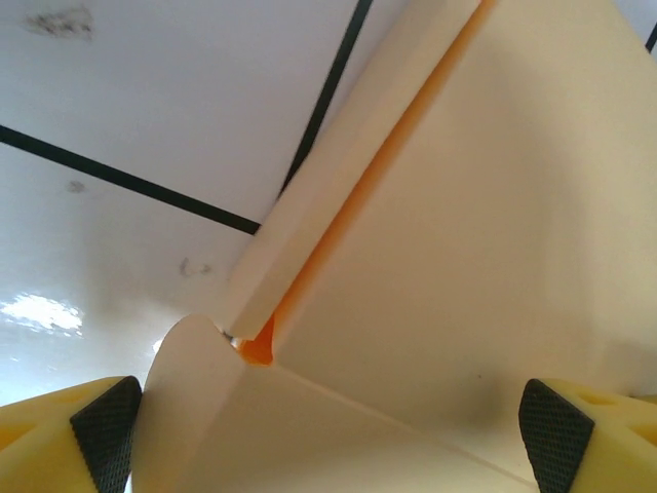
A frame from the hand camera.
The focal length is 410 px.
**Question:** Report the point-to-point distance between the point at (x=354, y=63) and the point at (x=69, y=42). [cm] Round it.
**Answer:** 7 cm

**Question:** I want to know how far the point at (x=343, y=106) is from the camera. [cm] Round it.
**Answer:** 11 cm

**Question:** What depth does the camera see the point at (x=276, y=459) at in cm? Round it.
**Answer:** 7 cm

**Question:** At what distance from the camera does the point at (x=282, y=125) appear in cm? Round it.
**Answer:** 11 cm

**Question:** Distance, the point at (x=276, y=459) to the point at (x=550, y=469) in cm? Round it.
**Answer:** 6 cm

